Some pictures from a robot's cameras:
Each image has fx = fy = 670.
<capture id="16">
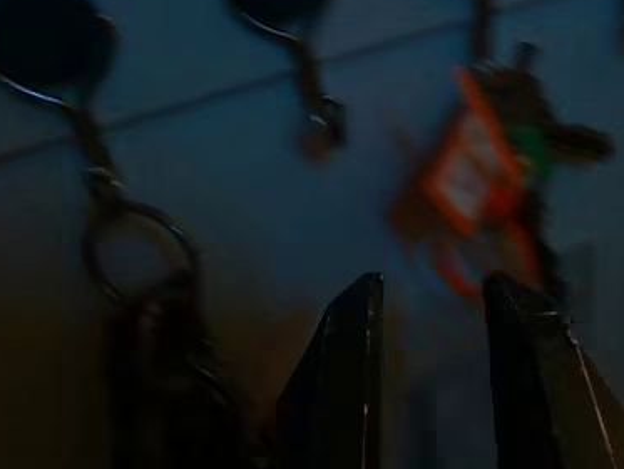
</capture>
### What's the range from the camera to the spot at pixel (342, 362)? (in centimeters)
8.6 centimetres

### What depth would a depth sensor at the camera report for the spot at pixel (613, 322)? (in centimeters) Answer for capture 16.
17.3 centimetres

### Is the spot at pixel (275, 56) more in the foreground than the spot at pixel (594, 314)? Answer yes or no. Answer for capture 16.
yes

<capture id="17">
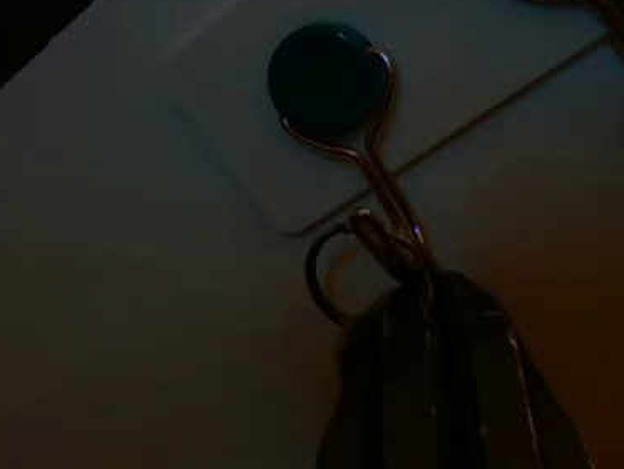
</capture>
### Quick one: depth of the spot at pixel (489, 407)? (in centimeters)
7.4 centimetres

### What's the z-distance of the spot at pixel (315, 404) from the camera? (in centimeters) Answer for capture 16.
8.0 centimetres

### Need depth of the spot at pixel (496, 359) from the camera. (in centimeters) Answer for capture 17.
8.0 centimetres

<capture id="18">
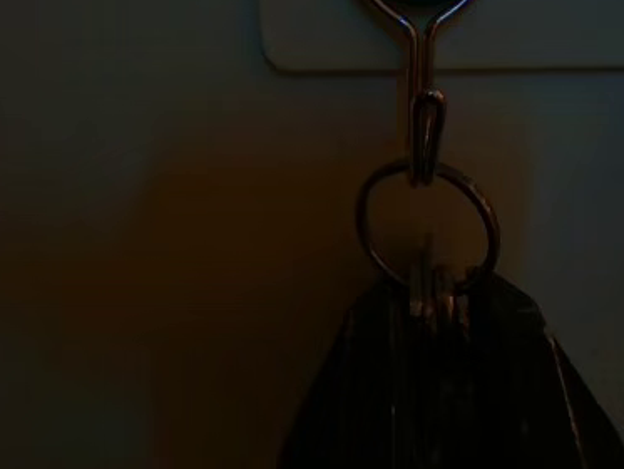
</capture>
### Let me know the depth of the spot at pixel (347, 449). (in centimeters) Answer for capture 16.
7.4 centimetres

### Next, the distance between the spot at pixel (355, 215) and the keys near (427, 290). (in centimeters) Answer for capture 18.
1.4 centimetres

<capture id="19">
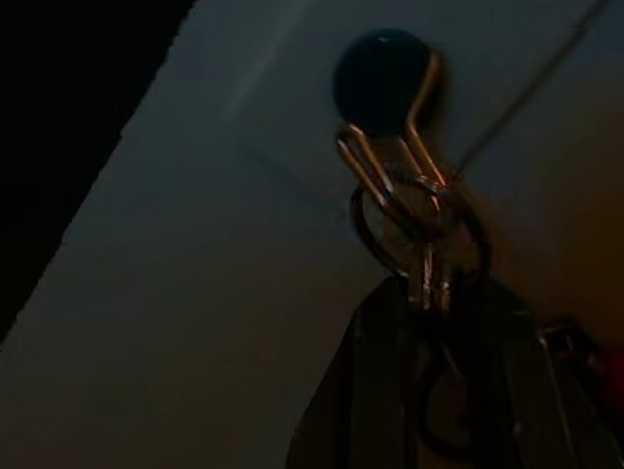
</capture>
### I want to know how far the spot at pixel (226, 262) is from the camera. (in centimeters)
12.8 centimetres

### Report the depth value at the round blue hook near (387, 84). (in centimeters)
10.8 centimetres

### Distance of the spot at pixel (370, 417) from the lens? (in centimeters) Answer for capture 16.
7.8 centimetres

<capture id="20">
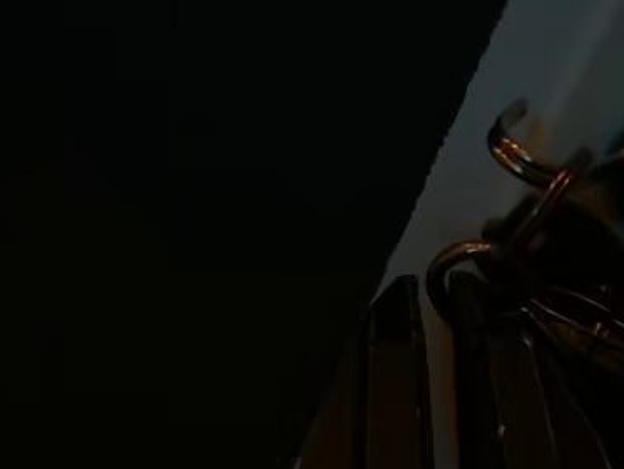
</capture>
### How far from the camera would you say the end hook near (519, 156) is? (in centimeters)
11.2 centimetres

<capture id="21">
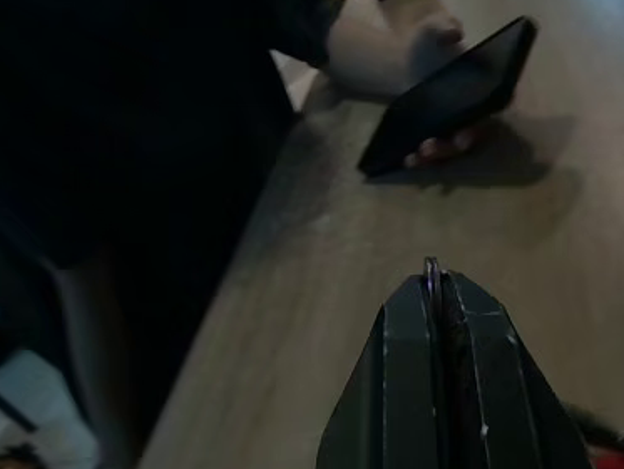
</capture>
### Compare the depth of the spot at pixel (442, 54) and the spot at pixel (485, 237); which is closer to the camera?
the spot at pixel (485, 237)

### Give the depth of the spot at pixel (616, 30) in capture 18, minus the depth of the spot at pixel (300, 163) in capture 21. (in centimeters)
-51.8 centimetres

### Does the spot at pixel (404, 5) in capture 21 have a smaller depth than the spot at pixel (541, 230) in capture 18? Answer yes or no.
no

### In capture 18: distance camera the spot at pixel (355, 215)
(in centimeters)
8.9 centimetres

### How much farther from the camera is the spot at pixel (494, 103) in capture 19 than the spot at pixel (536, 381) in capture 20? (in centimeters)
2.6 centimetres

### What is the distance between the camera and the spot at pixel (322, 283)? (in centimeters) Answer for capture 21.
42.7 centimetres

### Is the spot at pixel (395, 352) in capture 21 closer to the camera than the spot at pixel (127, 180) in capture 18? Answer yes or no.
yes

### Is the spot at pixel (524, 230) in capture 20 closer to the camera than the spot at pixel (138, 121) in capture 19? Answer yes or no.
yes

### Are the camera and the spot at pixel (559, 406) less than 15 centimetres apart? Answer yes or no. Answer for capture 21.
yes

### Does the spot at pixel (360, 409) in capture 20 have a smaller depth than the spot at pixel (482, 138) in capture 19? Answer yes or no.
yes

